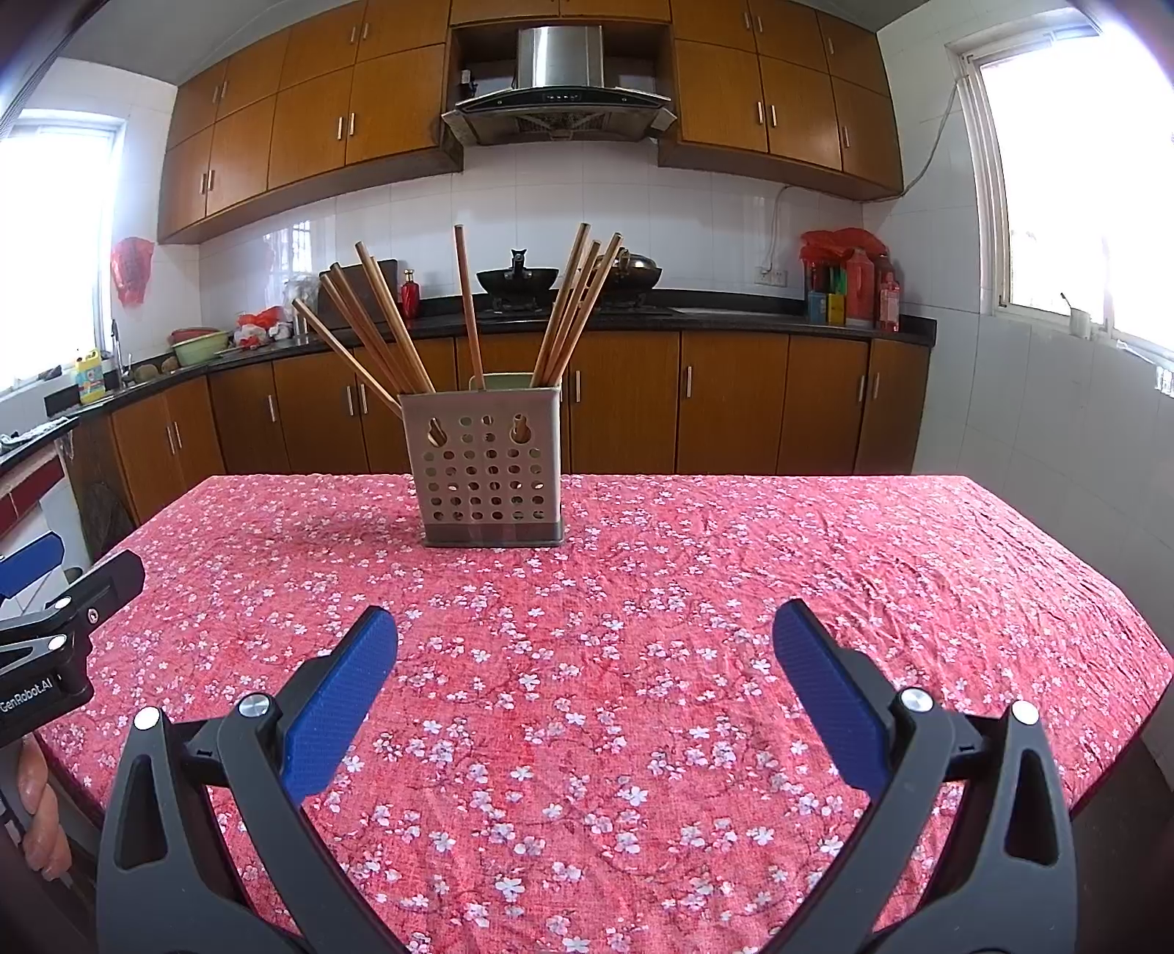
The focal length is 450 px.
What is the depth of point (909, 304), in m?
1.59
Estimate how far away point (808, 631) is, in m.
0.09
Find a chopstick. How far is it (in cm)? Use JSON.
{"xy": [548, 339], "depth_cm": 32.8}
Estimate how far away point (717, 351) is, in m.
1.48
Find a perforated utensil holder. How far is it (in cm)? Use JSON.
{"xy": [483, 452], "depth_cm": 36.5}
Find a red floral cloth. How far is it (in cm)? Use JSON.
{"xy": [588, 756], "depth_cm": 20.4}
